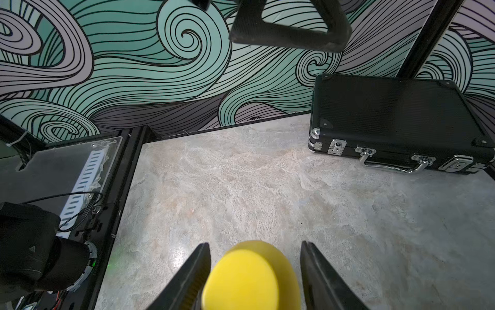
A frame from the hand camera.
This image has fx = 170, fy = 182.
How distant is the yellow cap at (252, 277) from the gripper fingertips? Answer in a sentence.
Answer:
The gap between the jaw tips and the yellow cap at (252, 277) is about 3.2 cm.
